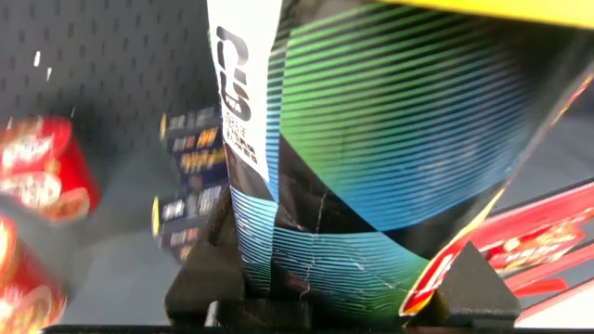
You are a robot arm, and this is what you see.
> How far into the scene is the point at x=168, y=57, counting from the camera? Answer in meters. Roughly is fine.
0.38
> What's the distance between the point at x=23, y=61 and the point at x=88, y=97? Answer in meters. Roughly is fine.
0.07
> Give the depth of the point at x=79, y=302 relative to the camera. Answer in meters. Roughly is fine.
0.31
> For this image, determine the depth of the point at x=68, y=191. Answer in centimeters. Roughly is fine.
35
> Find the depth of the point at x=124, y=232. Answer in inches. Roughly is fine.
14
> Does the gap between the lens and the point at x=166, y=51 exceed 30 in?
No.
